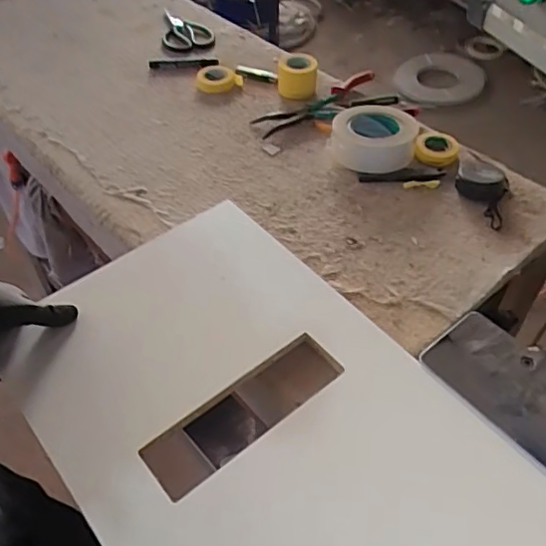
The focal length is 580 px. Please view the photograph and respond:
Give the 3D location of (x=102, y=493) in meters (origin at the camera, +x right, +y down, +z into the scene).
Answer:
(-0.156, 0.201, 0.526)

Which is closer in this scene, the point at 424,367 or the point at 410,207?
the point at 424,367

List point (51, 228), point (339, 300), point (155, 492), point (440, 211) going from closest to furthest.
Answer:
point (155, 492)
point (339, 300)
point (440, 211)
point (51, 228)

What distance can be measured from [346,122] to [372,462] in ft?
1.632

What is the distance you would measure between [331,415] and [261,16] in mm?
2072

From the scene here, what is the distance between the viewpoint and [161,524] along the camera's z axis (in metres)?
0.512

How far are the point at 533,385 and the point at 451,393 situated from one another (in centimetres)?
8.2

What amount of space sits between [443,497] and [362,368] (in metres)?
0.146

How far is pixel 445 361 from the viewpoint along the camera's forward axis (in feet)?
2.016

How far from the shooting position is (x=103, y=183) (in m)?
0.843

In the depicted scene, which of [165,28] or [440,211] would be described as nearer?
[440,211]

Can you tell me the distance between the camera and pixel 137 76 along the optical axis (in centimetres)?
104.3

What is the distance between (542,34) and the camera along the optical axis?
459 millimetres

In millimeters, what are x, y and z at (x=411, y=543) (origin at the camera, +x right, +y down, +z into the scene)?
(129, 251, 535)

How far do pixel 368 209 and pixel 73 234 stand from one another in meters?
0.703

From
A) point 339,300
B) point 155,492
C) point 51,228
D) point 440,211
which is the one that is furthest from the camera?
point 51,228

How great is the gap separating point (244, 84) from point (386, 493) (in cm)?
71.7

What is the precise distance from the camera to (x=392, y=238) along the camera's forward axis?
756 millimetres

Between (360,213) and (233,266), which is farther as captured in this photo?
(360,213)

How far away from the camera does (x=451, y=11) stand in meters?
2.393

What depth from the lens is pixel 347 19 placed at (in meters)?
2.637

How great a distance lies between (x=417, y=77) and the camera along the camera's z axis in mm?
2358

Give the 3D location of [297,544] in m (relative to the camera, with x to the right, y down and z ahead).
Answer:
(0.022, 0.249, 0.528)
